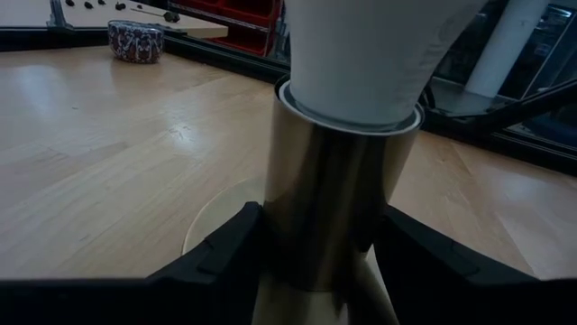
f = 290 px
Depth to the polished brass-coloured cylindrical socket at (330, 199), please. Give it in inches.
3.1 in
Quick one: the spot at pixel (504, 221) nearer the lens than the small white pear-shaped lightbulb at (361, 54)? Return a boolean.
false
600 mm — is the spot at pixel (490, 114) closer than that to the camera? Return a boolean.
true
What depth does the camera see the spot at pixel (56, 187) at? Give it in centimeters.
14.7 cm
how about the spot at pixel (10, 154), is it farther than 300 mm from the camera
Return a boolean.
false
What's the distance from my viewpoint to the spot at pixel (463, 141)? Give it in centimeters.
36.9 cm
